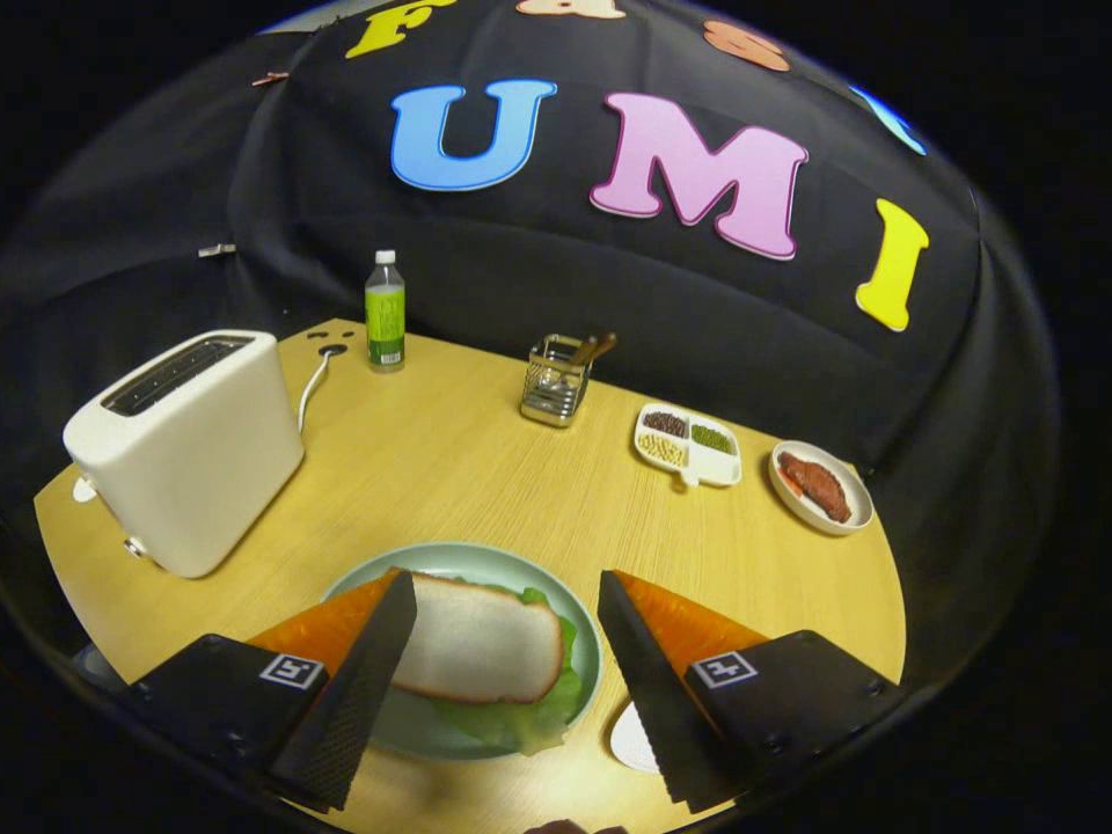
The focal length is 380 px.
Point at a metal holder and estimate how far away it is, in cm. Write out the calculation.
Position in the image: (554, 392)
Endpoints: (526, 375), (586, 385)
Apparent size = sqrt((586 - 526)**2 + (385 - 375)**2) = 61 px
Actual size ~ 8.0 cm
Depth = focal length * actual size / apparent size = 380 * 8.0 / 61 = 49.8 cm
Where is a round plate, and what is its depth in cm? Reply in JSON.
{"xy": [507, 571], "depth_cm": 28.0}
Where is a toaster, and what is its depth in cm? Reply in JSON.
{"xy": [213, 426], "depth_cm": 21.8}
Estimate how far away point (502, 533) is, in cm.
34.5
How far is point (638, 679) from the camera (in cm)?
8.7
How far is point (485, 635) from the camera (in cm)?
21.6
